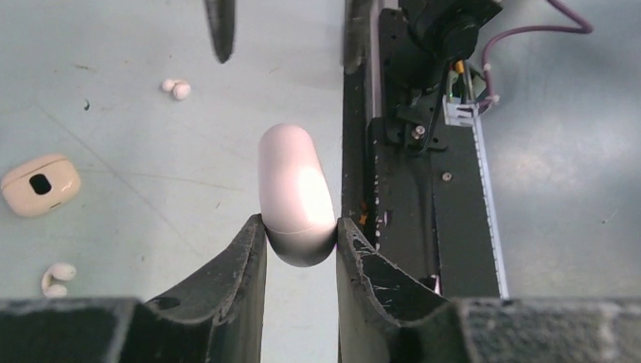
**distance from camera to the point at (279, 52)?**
45.9 centimetres or so.

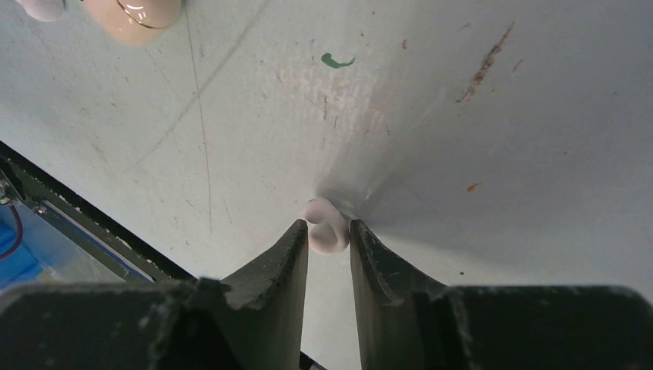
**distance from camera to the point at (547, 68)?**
8.3 centimetres or so.

